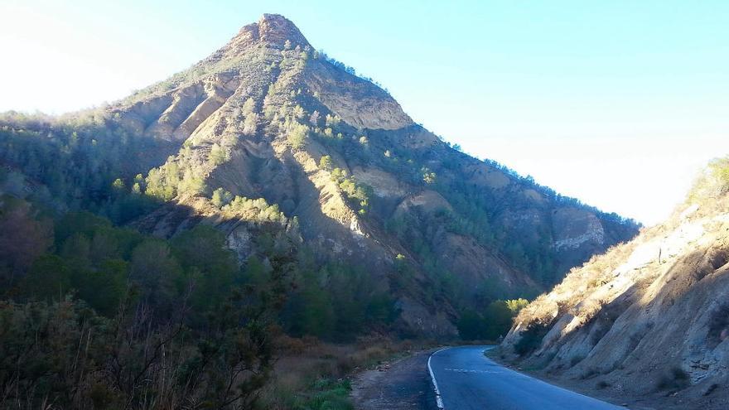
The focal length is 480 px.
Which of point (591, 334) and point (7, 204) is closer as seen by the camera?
point (591, 334)

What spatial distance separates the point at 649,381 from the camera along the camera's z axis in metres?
13.5

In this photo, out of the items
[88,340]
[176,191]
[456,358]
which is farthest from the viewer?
[176,191]

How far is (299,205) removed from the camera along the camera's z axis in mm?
77000

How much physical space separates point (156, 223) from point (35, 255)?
31829 mm

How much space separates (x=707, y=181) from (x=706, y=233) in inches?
305

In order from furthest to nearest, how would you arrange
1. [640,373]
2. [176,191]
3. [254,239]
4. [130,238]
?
[176,191], [254,239], [130,238], [640,373]

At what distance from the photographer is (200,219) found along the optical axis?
62188 millimetres

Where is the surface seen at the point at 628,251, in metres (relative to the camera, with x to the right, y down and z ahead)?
(16.13, 2.84, 29.52)

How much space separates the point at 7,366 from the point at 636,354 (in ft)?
55.9

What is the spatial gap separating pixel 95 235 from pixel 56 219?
10748 mm

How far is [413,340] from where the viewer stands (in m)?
62.0

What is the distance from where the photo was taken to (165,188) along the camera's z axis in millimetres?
71312

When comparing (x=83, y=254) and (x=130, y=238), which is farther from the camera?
(x=130, y=238)

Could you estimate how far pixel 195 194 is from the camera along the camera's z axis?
67188 millimetres

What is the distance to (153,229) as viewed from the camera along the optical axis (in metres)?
63.2

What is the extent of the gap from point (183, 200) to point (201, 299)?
105ft

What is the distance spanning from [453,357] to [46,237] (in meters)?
33.0

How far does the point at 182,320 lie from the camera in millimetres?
5961

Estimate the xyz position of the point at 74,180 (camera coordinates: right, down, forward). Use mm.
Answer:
(-44016, -3767, 73188)

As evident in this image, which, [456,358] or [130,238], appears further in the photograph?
[130,238]

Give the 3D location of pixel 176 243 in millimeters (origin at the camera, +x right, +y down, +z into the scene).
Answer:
(-19042, 3934, 48781)

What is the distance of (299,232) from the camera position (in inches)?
2643
